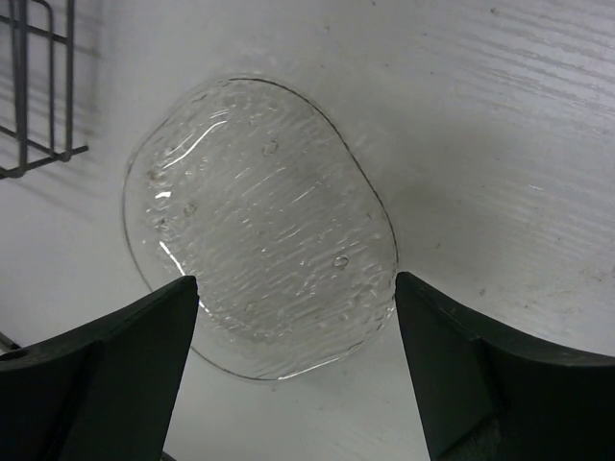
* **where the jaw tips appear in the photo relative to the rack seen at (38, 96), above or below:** below
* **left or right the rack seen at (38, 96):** left
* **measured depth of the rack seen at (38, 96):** 24 centimeters
